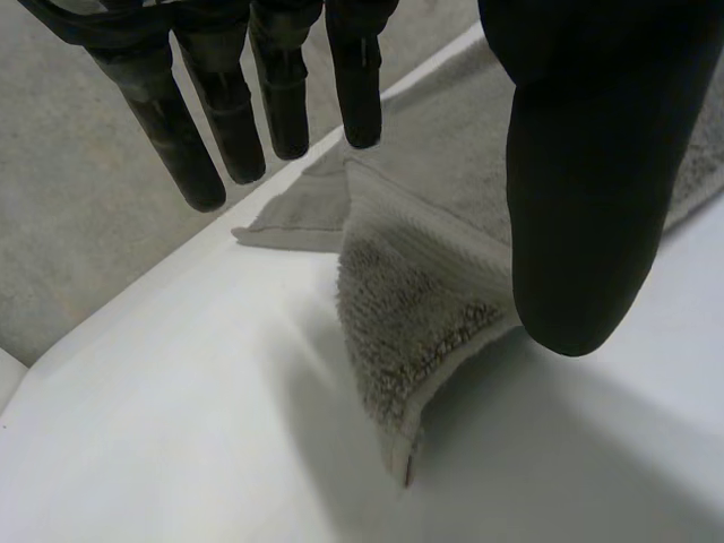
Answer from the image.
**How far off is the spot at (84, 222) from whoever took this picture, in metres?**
Approximately 0.576 metres.

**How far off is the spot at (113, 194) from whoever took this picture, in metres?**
Approximately 0.581 metres.

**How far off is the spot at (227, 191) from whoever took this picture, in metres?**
Approximately 0.635 metres.

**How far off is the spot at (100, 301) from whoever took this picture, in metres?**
Approximately 0.608 metres.

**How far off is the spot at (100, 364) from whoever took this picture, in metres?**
Approximately 0.422 metres.

